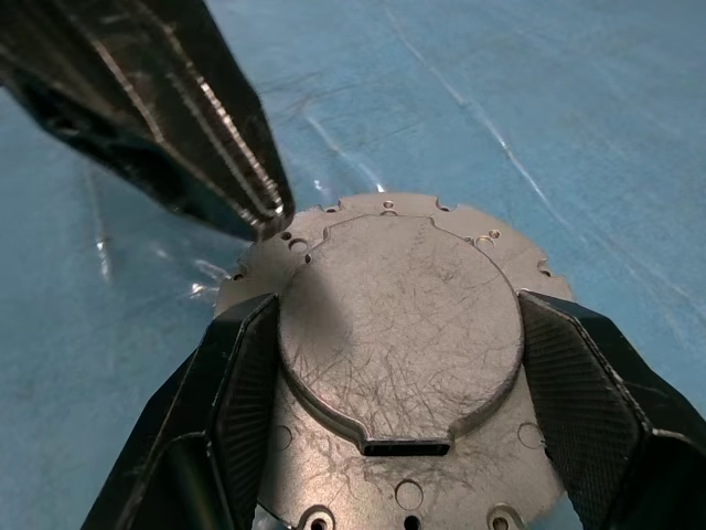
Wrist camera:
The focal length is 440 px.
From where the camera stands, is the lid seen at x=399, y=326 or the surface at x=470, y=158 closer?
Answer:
lid seen at x=399, y=326
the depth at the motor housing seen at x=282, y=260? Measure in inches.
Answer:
4.4
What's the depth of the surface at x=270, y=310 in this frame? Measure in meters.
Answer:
0.093
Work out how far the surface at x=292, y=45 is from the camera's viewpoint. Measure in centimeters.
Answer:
23.1
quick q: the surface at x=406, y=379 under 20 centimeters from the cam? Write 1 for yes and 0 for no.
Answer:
1
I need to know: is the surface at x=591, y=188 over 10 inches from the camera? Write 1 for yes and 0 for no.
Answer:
0
